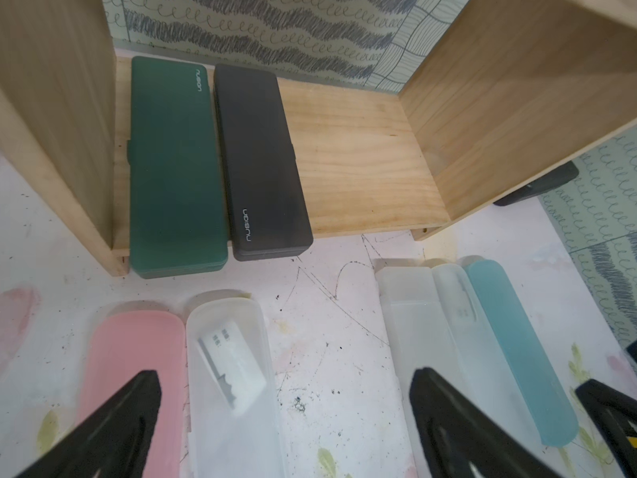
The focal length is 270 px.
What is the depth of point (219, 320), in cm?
26.0
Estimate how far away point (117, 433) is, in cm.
7.4
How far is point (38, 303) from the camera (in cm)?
23.4
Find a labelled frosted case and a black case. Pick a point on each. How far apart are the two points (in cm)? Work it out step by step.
Labelled frosted case: at (236, 449), depth ≈ 23.7 cm
Black case: at (270, 230), depth ≈ 22.7 cm
Offset across the image ≈ 18.4 cm
Depth offset = 23.7 − 22.7 = 1.0 cm
Total distance = √(offset across the image² + depth offset²) = √(18.4² + 1.0²) = 18.4 cm
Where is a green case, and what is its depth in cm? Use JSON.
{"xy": [177, 228], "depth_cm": 20.4}
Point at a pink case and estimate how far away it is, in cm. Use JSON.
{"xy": [137, 341], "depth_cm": 23.3}
